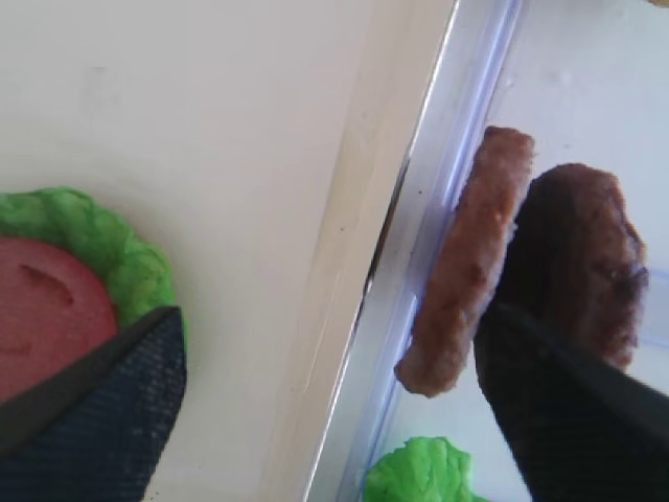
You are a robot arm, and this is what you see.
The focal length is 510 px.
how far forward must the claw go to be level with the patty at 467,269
Approx. 1.3 centimetres.
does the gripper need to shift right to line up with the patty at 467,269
Yes.
